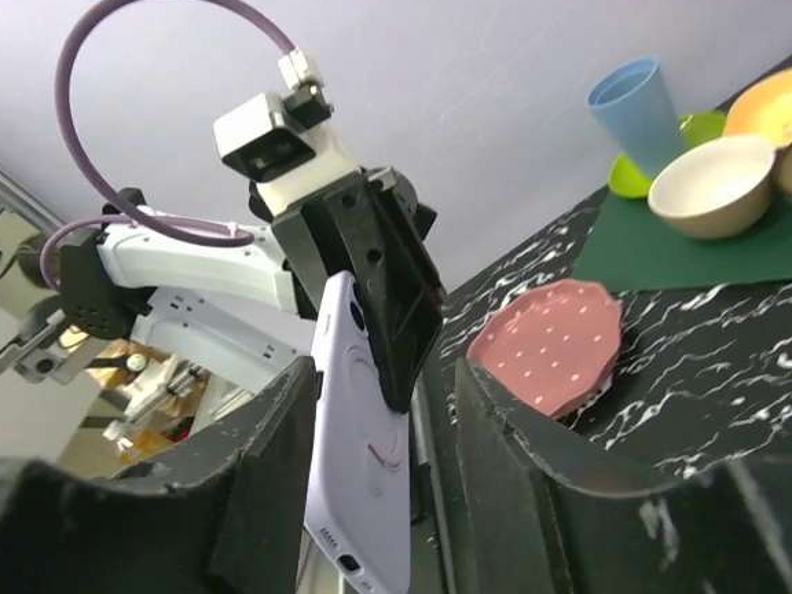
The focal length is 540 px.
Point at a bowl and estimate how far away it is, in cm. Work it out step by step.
Pixel: (711, 193)
Opposite edges: (652, 187), (770, 187)
Apparent span = 770 - 652 = 118 px
Real span: about 11.2 cm
Distance from the camera = focal length * real span / apparent span = 540 * 11.2 / 118 = 51.3 cm
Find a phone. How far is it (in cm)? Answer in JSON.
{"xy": [363, 538], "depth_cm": 18.6}
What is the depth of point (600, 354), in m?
0.54
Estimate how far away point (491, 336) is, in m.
0.67
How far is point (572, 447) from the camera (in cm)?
8.5
